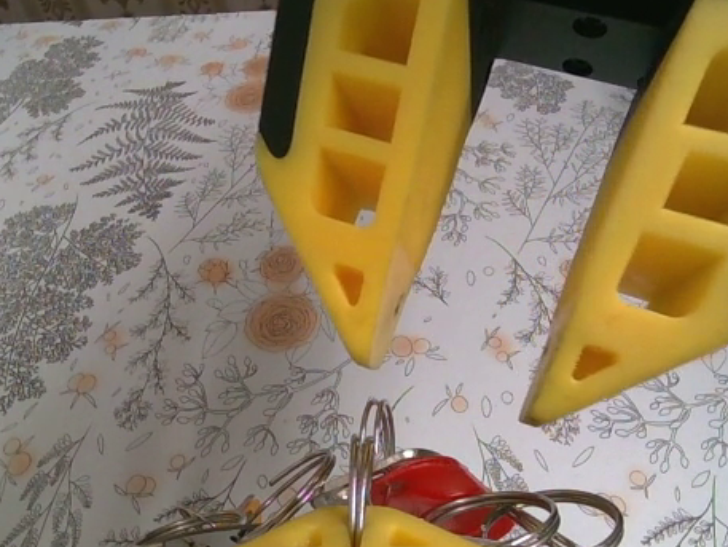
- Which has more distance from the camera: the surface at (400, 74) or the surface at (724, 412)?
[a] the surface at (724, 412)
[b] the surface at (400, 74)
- a
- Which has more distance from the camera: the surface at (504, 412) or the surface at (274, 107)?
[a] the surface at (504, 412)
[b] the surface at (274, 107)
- a
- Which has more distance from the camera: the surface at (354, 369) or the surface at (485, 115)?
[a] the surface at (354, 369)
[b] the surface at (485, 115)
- b
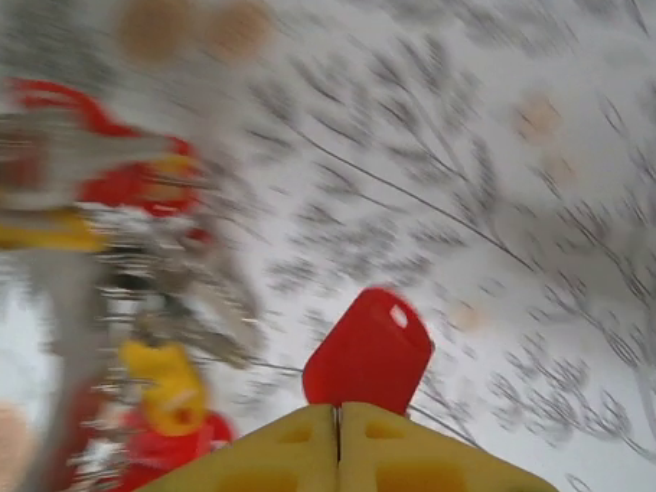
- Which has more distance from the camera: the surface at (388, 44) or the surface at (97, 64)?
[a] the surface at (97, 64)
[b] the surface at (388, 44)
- a
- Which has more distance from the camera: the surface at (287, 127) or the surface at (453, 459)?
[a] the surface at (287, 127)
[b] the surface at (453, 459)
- a
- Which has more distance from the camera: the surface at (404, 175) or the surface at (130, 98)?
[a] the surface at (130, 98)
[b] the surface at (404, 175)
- a
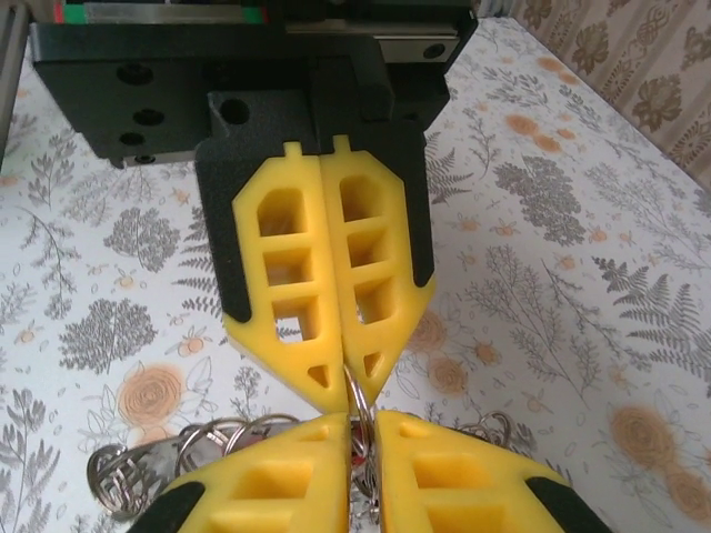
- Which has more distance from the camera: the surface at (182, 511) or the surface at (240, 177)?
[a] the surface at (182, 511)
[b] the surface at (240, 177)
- b
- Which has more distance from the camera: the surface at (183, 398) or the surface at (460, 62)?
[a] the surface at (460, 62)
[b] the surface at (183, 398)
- a
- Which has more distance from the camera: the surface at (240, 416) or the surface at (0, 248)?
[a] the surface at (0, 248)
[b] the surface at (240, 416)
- a
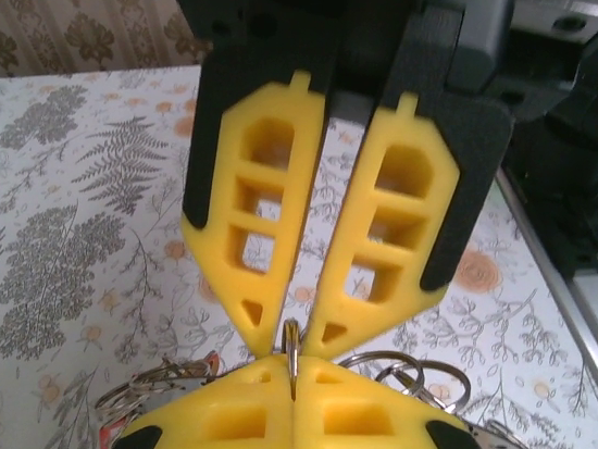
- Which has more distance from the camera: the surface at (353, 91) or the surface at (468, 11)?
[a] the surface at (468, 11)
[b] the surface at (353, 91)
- b
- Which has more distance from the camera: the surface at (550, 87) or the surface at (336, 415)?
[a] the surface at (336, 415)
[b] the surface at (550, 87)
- b
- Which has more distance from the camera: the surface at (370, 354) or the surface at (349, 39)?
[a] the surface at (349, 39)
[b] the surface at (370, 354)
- b
